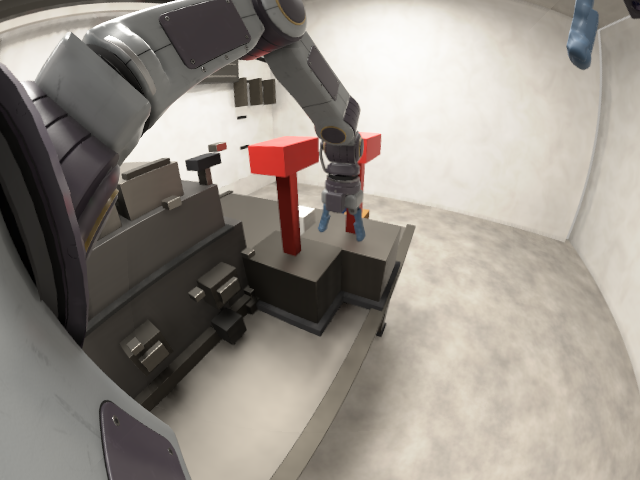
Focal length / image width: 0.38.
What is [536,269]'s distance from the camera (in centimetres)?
208.5

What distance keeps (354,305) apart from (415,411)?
0.915m

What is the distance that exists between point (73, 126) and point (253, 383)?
26.07 inches

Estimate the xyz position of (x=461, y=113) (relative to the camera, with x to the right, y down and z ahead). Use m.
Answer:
(1.944, -1.738, 2.674)

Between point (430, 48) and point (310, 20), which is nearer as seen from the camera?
point (430, 48)

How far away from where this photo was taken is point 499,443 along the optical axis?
77.9cm

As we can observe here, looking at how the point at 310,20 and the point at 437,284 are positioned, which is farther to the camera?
the point at 310,20

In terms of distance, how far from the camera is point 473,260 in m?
2.315

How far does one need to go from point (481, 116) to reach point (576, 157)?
5.405ft

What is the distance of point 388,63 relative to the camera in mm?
2782

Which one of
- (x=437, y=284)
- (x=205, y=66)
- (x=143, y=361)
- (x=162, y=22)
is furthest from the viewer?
(x=437, y=284)

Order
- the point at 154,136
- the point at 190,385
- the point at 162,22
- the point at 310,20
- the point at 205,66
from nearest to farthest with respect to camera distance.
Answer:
the point at 162,22 < the point at 205,66 < the point at 190,385 < the point at 154,136 < the point at 310,20

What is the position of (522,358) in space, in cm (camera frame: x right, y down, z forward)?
(150.4, 88.0, 123.2)

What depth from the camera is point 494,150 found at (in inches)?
105.14

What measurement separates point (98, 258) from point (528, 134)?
411.3cm

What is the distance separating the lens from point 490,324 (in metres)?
1.566

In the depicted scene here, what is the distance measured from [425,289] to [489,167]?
2.251 m

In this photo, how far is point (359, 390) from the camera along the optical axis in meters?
1.253

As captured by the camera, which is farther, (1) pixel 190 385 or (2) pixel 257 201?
(2) pixel 257 201

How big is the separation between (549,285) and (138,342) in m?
3.258

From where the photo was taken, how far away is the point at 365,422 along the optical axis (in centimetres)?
107.1

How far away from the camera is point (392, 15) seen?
234.2cm

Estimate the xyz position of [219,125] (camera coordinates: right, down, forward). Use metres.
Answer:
(-1.464, -1.668, 3.106)
